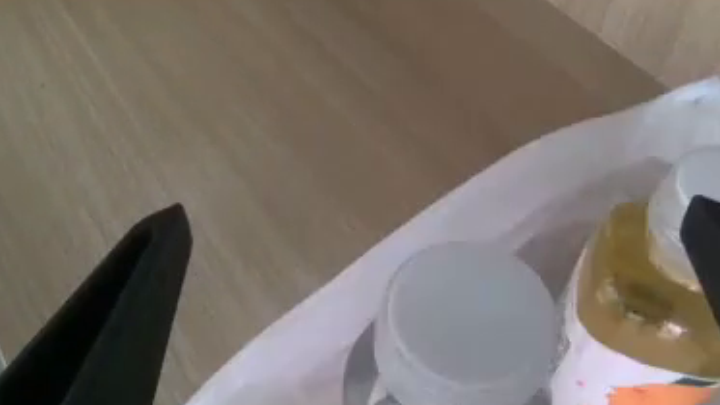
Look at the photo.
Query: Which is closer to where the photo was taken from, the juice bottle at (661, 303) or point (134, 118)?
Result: the juice bottle at (661, 303)
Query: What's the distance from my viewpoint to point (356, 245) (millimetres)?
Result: 384 mm
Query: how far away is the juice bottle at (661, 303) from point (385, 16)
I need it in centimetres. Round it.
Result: 40 cm
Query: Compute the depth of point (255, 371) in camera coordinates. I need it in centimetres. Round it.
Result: 24 cm
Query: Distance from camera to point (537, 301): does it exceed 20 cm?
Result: no
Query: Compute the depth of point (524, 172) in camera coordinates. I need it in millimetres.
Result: 316 mm
